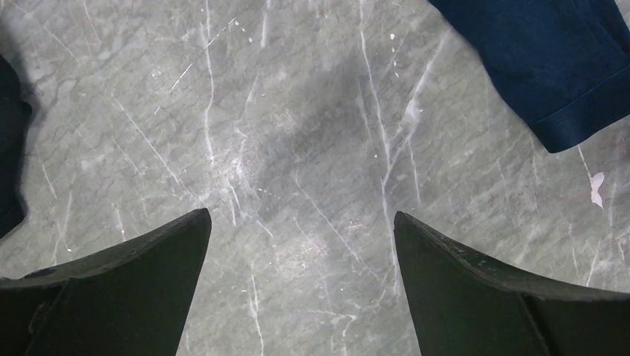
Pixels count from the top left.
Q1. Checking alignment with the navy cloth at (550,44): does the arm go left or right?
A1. right

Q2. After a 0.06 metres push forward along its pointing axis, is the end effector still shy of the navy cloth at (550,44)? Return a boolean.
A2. true

